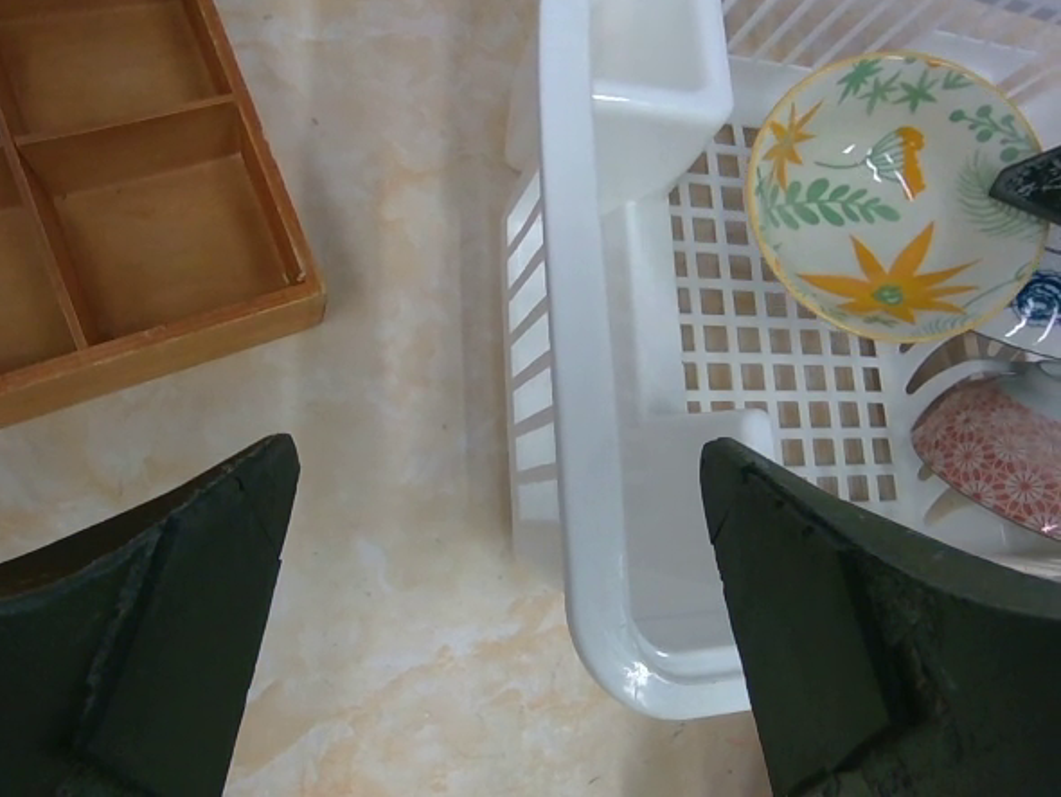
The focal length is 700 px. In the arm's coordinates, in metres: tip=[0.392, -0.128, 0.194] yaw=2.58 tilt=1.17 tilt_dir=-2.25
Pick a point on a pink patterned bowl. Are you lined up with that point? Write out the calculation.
Pink patterned bowl: at (986, 438)
Going straight down, the gripper lands at: (394, 514)
Gap right in the picture ≈ 0.266 m
Gap up in the picture ≈ 0.036 m
Picture right, in the arm's axes = (cos(yaw), sin(yaw)) = (cos(2.58), sin(2.58)) = (-0.846, 0.533)
Picture up, in the arm's axes = (-sin(yaw), cos(yaw)) = (-0.533, -0.846)
Move = gap right × picture right + gap up × picture up = 0.266 × (-0.846, 0.533) + 0.036 × (-0.533, -0.846) = (-0.244, 0.111) m
New position = tip + move = (0.392, -0.128) + (-0.244, 0.111) = (0.148, -0.017) m
Length of the move = √((-0.244)² + 0.111²) = 0.268 m
Lined up (within 0.02 m)? 0.268 ≥ 0.02, so no
